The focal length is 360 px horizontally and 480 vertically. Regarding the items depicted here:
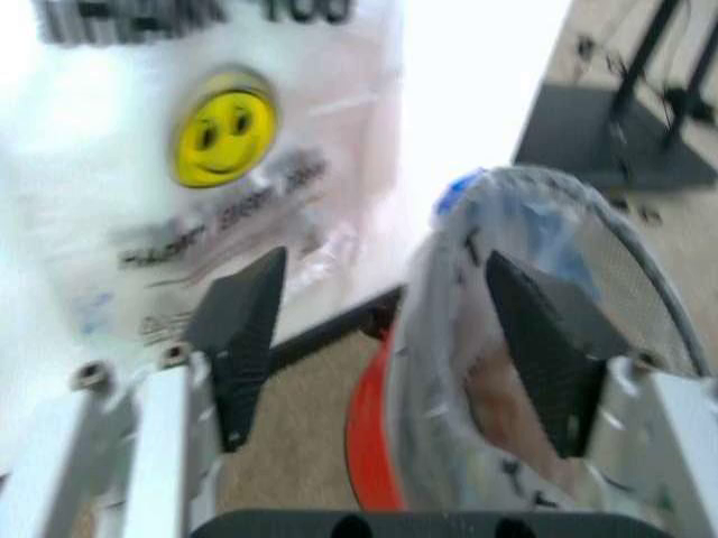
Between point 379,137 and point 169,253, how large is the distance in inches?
10.03

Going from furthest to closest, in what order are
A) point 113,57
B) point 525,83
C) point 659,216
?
1. point 659,216
2. point 525,83
3. point 113,57

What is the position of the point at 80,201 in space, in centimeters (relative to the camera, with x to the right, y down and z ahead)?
(-20.7, -3.9, 26.9)

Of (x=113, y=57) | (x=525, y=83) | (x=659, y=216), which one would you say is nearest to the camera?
(x=113, y=57)

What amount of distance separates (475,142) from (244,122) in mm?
382

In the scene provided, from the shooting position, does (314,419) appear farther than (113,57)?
Yes

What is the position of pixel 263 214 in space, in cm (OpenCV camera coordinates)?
(-9.9, -4.3, 38.1)

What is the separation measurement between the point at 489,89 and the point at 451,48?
0.357 feet

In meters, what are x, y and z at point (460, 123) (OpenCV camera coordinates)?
(0.151, -0.161, 0.536)

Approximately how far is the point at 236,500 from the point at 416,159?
43.7cm

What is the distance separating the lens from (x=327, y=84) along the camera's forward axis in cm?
36.6

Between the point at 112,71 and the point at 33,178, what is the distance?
83 millimetres

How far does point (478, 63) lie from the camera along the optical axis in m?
0.494

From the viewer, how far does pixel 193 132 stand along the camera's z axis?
297mm

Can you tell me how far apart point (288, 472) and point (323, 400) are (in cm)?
10.0

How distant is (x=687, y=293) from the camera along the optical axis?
828mm

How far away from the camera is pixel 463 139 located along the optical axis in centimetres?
55.9

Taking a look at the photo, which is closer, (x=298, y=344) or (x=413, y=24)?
(x=413, y=24)

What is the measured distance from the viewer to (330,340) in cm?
63.7

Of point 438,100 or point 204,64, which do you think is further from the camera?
point 438,100

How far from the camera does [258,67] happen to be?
1.079 feet

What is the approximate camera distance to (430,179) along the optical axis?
565 mm

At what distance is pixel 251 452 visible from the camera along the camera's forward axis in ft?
1.755
